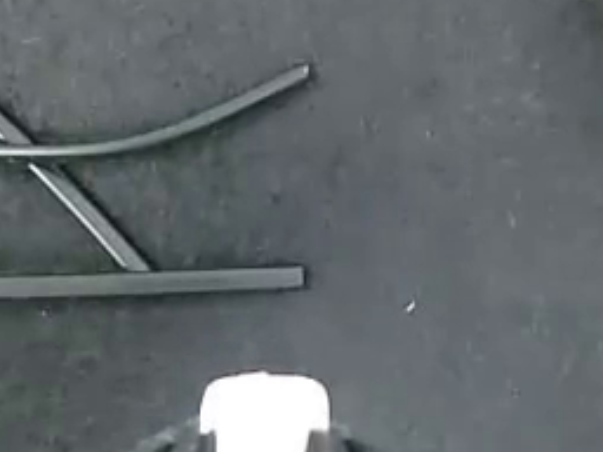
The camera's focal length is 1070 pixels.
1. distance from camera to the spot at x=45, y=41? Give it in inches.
8.9 inches
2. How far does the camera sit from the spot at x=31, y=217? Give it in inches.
9.1 inches
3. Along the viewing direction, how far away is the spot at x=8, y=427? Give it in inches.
9.2 inches
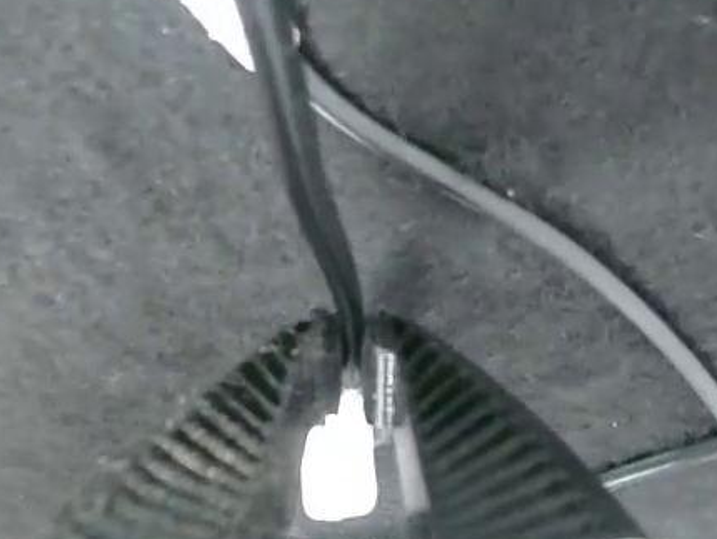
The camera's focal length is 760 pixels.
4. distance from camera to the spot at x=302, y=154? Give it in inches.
4.9 inches
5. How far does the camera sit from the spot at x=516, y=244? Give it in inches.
5.4 inches
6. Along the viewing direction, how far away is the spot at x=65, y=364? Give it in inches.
6.2 inches
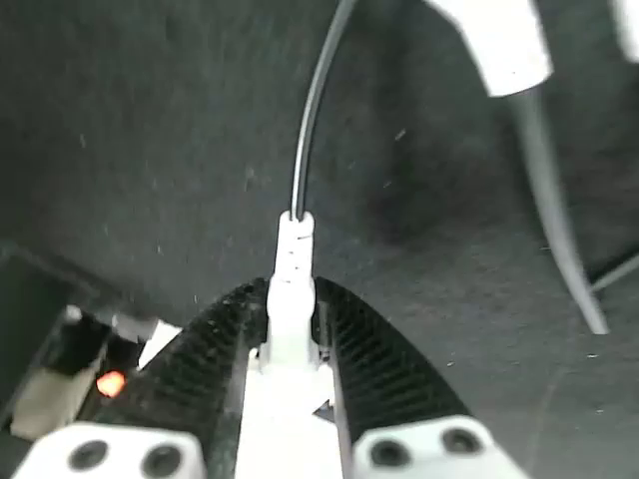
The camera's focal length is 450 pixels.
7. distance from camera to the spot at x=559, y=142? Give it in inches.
4.5 inches
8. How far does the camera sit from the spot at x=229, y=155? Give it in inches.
5.3 inches
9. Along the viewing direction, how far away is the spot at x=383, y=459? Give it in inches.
3.0 inches
